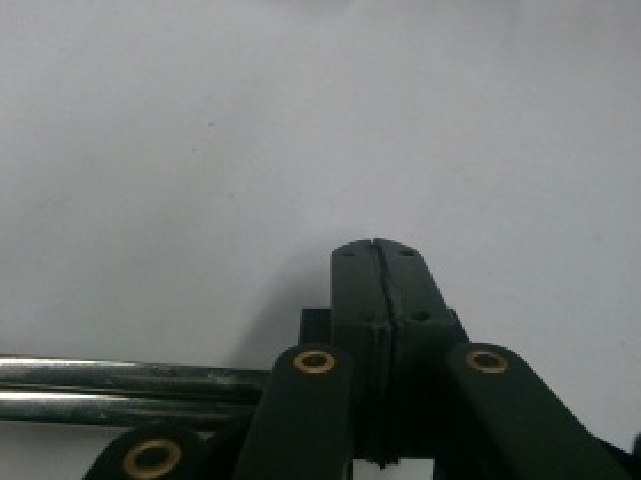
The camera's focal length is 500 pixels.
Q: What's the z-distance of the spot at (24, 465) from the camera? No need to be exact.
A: ~9 centimeters
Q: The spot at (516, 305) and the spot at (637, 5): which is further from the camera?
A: the spot at (637, 5)
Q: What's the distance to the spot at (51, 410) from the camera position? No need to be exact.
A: ~9 centimeters
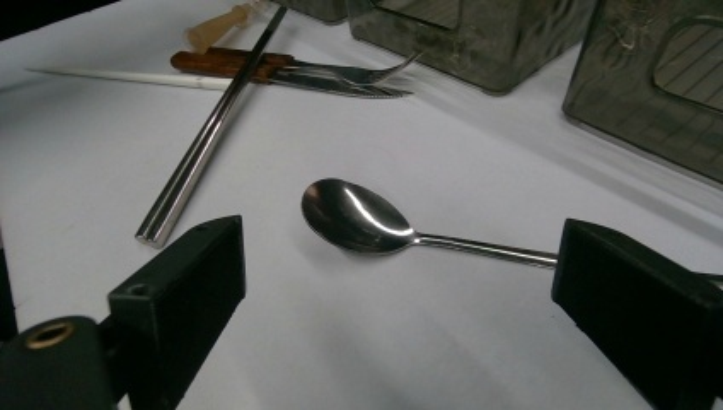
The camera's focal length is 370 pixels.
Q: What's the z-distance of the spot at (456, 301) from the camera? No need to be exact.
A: ~14 centimeters
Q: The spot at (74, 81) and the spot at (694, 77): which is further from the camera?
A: the spot at (74, 81)
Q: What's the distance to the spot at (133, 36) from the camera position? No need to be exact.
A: ~38 centimeters
